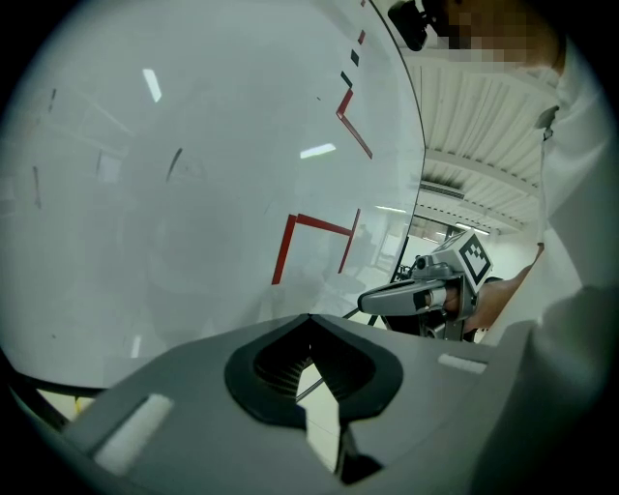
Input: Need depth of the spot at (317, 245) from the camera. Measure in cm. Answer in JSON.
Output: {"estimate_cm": 20}
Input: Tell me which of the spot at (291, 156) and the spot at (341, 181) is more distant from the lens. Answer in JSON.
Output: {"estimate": "spot at (341, 181)"}
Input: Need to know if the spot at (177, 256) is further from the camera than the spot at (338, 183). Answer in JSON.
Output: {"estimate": false}
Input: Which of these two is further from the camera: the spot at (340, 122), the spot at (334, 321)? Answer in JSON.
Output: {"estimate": "spot at (340, 122)"}
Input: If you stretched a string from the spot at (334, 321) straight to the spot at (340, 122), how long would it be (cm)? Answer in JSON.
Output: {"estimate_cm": 22}
